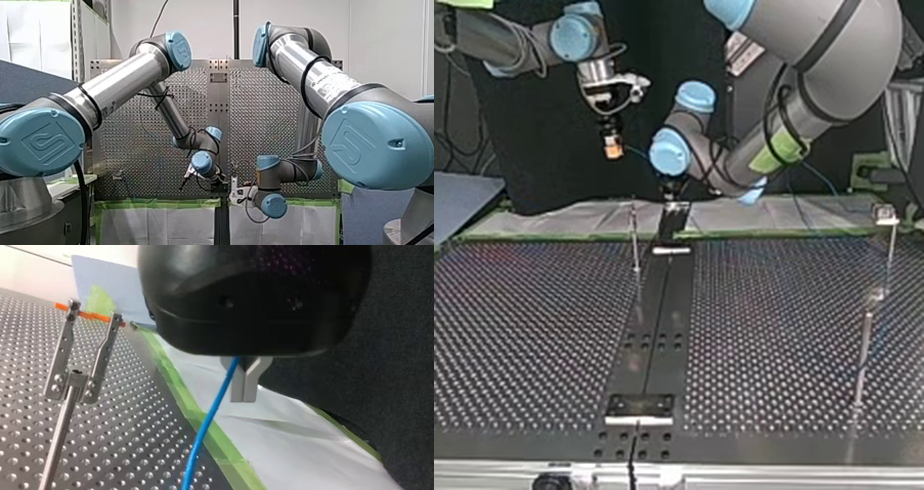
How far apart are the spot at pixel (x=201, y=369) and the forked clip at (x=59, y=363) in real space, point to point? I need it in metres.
0.554 m
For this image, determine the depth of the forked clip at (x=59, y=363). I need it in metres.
0.187 m
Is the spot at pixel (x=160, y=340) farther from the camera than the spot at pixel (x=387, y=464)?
yes
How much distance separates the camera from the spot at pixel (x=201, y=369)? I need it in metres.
0.739 m
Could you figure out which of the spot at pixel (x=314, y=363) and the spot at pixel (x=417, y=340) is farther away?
the spot at pixel (x=314, y=363)
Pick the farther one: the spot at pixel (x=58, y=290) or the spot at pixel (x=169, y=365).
the spot at pixel (x=58, y=290)
